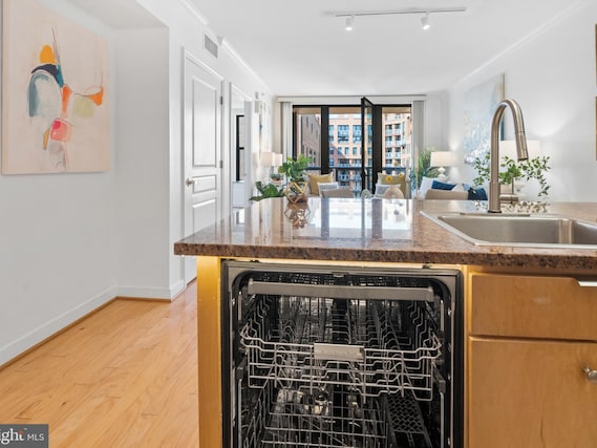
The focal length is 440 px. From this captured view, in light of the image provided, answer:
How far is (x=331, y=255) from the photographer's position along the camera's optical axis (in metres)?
0.89

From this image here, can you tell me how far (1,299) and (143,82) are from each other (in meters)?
1.86

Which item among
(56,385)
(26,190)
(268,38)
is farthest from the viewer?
(268,38)

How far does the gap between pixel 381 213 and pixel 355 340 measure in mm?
554

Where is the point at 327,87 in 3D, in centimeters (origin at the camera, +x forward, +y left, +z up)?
(736, -49, 227)

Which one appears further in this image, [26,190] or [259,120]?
[259,120]

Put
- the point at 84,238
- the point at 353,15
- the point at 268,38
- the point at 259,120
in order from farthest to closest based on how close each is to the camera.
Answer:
the point at 259,120 → the point at 268,38 → the point at 353,15 → the point at 84,238

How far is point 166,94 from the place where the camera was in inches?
135

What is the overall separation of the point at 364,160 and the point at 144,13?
463 cm

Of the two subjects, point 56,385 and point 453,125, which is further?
point 453,125

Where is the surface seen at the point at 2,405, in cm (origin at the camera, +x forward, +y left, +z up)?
(196, 128, -78)

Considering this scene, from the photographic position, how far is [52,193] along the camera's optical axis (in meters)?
2.79

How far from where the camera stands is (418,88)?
749cm

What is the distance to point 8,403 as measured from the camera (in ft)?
6.48

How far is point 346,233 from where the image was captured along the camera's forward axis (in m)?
1.08

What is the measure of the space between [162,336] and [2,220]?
1.08 m

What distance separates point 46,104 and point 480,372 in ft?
8.99

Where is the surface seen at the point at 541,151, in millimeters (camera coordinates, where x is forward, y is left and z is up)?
(4413, -2461, 732)

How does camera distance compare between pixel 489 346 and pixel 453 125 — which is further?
pixel 453 125

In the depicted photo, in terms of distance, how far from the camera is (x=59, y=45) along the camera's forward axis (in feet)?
8.96

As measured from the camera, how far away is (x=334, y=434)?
1151 mm

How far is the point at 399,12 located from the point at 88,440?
3879mm

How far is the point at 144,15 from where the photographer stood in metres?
3.11
